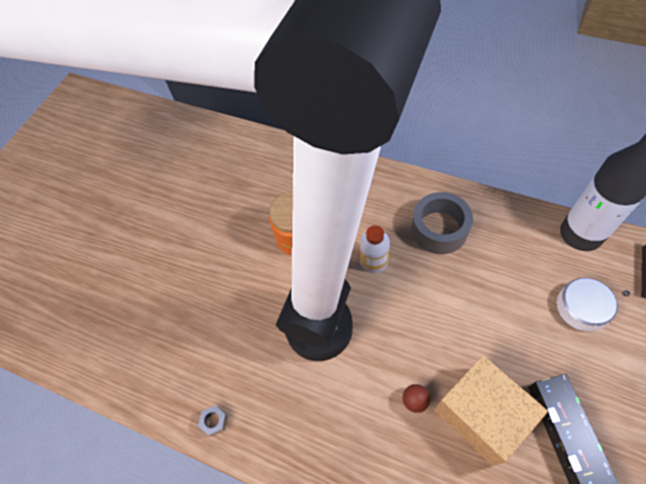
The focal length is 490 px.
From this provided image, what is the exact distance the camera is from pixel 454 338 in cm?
81.1

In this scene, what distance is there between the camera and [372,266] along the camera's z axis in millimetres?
855

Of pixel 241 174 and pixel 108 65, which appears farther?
pixel 241 174

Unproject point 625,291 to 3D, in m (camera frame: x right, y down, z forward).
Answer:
(0.511, 0.084, 0.822)

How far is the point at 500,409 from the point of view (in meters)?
0.68

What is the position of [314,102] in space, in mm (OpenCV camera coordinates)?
(-5, -80, 279)

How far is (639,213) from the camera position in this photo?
6.430ft

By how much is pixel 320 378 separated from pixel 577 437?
0.38 metres

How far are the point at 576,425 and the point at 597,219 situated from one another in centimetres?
32.2

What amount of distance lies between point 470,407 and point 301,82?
56.5 centimetres

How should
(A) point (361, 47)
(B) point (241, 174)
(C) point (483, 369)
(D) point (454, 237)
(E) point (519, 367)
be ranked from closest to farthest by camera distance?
1. (A) point (361, 47)
2. (C) point (483, 369)
3. (E) point (519, 367)
4. (D) point (454, 237)
5. (B) point (241, 174)

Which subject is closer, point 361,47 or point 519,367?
point 361,47

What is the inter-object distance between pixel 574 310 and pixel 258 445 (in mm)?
545

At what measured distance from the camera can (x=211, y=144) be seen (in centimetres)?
105.4

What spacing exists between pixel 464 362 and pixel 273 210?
1.335ft

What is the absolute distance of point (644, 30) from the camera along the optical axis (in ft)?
7.66

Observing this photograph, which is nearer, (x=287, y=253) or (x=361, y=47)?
(x=361, y=47)

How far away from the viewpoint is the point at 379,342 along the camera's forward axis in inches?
32.16

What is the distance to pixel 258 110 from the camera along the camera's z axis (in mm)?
2173

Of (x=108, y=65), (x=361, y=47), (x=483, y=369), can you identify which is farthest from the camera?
(x=483, y=369)

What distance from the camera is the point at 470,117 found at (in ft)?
7.43

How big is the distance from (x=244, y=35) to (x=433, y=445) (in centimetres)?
65.7

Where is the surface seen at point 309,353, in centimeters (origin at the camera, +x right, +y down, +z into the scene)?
(-2.2, 17.9, 78.1)
